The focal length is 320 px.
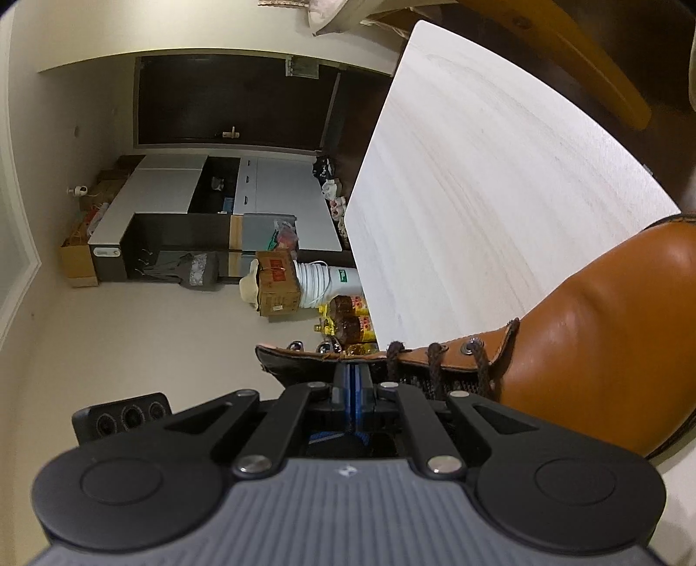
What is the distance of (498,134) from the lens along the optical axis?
0.795ft

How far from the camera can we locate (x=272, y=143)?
2.85 m

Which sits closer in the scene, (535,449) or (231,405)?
(535,449)

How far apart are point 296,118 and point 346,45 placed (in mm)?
1504

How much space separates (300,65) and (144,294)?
2.17 meters

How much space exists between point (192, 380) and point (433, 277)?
1811 millimetres

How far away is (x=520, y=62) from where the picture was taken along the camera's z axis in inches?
30.04

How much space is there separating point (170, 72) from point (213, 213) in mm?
1482

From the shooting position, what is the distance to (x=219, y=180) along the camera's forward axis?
8.665 ft

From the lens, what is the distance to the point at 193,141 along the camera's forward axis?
8.634ft

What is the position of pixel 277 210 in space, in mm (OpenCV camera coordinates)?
(-549, -647, 2327)

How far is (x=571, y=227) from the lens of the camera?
0.18 metres

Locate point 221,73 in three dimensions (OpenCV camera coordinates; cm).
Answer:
(-114.4, -197.6, 219.3)

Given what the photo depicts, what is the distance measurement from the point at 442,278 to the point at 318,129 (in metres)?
2.99

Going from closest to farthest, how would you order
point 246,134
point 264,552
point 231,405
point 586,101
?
point 264,552 → point 231,405 → point 586,101 → point 246,134

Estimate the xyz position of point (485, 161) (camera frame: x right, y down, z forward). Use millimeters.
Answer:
(126, -127, 265)

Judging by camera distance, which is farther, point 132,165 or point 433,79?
point 132,165

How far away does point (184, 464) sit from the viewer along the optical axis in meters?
0.05

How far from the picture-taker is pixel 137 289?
2.03m

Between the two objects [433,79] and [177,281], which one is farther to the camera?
[177,281]

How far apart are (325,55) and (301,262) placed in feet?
4.43

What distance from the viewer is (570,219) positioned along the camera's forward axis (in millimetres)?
183

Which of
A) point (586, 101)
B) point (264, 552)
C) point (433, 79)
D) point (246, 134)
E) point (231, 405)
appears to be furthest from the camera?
point (246, 134)
